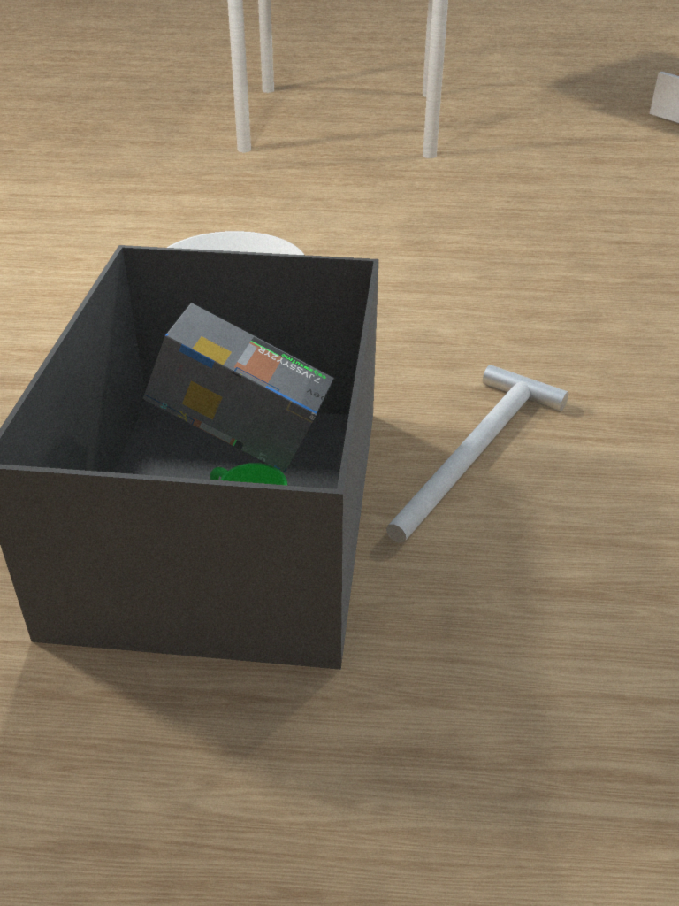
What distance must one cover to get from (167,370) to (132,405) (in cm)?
23.1

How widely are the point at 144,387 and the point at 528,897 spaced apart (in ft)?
2.45

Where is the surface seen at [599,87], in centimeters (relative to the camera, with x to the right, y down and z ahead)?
(63.0, -88.5, 219.9)

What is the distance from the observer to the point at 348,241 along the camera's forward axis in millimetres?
1544

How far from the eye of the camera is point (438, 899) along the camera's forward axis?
688mm

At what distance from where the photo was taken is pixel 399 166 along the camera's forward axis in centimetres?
180.3

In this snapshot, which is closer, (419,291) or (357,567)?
(357,567)

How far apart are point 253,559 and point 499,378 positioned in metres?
0.54

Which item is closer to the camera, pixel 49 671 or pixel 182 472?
pixel 49 671

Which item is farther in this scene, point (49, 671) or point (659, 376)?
point (659, 376)

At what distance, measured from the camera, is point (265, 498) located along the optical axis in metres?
0.72

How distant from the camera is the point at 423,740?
2.606ft

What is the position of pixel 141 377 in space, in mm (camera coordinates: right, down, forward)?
(-250, -96, 1151)

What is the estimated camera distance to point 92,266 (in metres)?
1.47

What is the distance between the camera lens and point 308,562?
766mm

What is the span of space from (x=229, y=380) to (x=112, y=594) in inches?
9.15

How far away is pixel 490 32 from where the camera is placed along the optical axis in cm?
257.4

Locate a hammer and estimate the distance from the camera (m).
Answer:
(475, 444), 1.078 m
